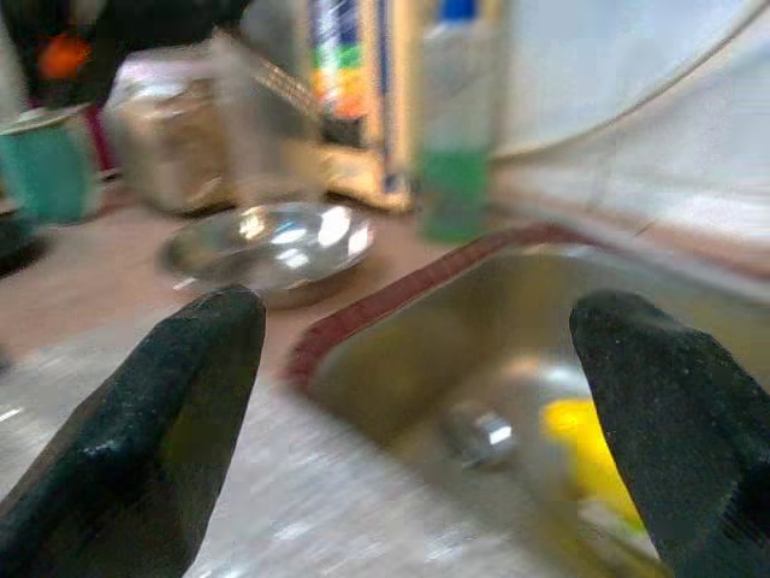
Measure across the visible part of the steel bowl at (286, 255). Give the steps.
True size ~ 15.2 cm
Opposite edges: (159, 255), (365, 255)
Size in pixels = 365 - 159 = 206 px
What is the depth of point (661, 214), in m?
0.465
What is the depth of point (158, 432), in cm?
5.9
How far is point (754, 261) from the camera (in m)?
0.392
